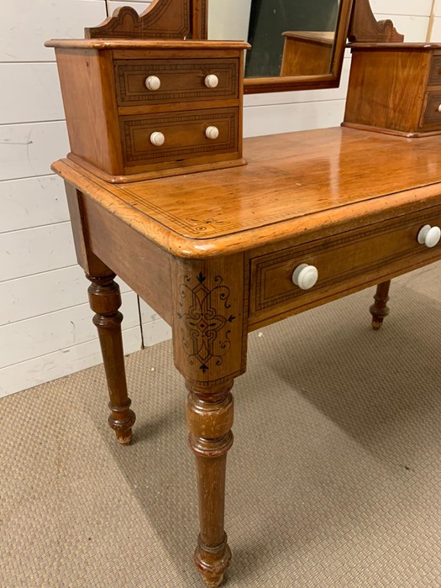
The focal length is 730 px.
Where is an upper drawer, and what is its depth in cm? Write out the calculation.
Pixel: (175, 81)
Endpoints: (116, 82), (238, 78)
Span in the image = √((238 − 116)² + (82 − 78)²) = 122 px
True span ≈ 24.3 cm
Depth = focal length × true span ÷ span in the image = 730 × 24.3 ÷ 122 = 145.4 cm
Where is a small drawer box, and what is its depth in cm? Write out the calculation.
Pixel: (152, 105)
Endpoints: (63, 100), (241, 110)
Span in the image = √((241 − 63)² + (110 − 100)²) = 178 px
True span ≈ 35.8 cm
Depth = focal length × true span ÷ span in the image = 730 × 35.8 ÷ 178 = 146.8 cm
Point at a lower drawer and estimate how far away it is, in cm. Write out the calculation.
Pixel: (179, 137)
Endpoints: (122, 144), (238, 129)
Span in the image = √((238 − 122)² + (144 − 129)²) = 117 px
True span ≈ 24.0 cm
Depth = focal length × true span ÷ span in the image = 730 × 24.0 ÷ 117 = 149.7 cm
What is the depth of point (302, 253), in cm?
129.0
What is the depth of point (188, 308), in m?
1.21
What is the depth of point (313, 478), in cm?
186.2
